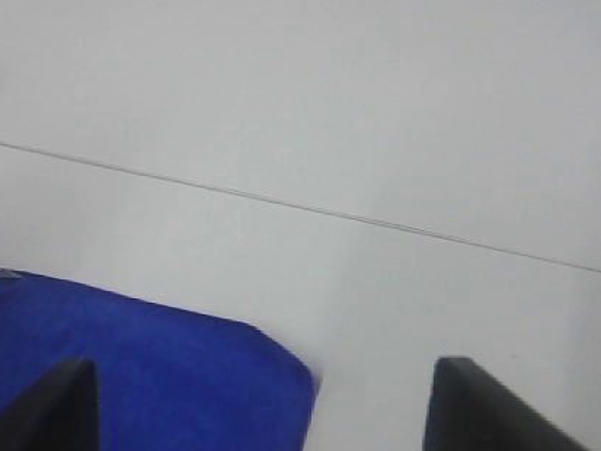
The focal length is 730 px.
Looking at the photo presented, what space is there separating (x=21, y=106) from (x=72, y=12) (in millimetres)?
144

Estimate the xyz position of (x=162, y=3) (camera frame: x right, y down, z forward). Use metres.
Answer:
(-0.139, -0.223, 0.727)

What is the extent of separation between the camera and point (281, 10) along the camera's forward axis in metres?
0.703

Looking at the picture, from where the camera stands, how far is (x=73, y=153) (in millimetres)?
593

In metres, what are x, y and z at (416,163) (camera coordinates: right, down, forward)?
(0.089, -0.047, 0.563)

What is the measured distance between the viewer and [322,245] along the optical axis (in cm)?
51.9

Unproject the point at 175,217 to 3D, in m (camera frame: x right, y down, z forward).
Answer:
(-0.094, -0.006, 0.544)

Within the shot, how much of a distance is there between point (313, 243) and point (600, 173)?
21.9cm

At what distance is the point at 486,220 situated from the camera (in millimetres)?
528

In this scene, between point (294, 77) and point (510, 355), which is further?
point (294, 77)

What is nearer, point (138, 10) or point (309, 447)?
point (309, 447)

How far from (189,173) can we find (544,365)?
0.290m

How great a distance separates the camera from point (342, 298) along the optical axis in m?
0.492

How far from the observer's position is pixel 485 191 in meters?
0.544

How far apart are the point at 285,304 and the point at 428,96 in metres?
0.231

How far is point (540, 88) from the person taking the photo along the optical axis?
613 millimetres

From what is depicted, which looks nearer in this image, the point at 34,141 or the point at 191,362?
the point at 191,362

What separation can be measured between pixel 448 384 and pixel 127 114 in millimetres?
554

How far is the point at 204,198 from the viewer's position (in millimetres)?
552

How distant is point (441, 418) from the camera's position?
11.3 cm

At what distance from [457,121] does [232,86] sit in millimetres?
195
